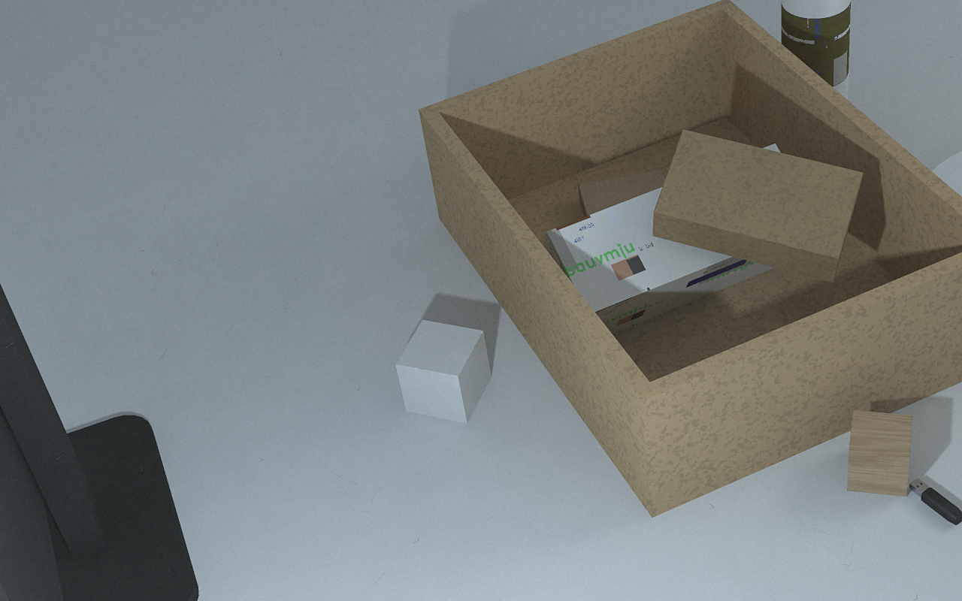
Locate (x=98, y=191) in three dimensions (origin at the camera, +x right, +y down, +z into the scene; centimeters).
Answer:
(-36.8, -10.4, 151.1)

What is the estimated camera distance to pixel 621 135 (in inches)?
56.12

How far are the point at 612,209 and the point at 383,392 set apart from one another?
23.3cm

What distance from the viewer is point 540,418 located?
3.977 feet

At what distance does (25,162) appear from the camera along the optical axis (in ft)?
5.130

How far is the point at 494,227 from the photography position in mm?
1241

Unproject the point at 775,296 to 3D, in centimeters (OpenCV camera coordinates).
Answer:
(23.9, -0.3, 127.6)

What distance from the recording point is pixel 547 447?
3.902 ft

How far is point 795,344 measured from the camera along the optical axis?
42.41 inches

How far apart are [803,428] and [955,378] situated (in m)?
0.133

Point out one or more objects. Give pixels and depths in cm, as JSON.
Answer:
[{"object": "box", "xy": [757, 204], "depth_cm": 118.6}, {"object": "plug", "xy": [936, 502], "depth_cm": 109.1}]

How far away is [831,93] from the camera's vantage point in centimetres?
127.3

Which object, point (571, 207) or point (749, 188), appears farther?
point (571, 207)

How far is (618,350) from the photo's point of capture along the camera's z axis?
3.560 feet

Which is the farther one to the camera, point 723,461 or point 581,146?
point 581,146

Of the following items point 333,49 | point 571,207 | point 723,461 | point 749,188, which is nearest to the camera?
point 723,461

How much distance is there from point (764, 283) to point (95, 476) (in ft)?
1.823

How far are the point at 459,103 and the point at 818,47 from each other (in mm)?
324
